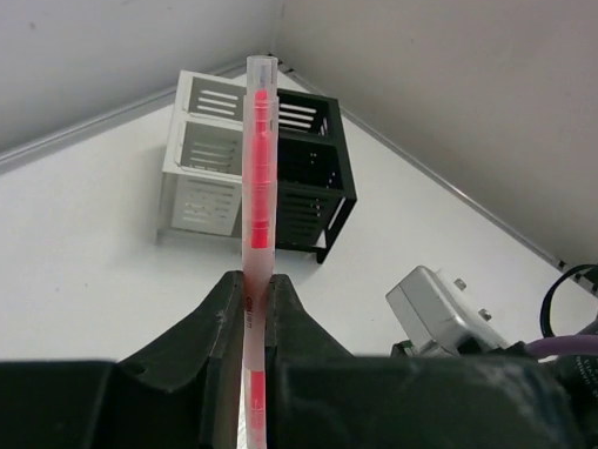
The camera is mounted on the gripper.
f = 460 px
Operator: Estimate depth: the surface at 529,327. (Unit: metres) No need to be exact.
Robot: 0.64 metres
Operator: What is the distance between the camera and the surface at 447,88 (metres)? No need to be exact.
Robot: 0.79 metres
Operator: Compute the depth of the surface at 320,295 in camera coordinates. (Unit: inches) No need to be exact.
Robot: 23 inches
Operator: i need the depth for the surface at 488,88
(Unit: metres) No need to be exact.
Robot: 0.75 metres
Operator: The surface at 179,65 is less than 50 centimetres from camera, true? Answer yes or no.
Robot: no
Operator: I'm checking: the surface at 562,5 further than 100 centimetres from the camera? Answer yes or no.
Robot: no
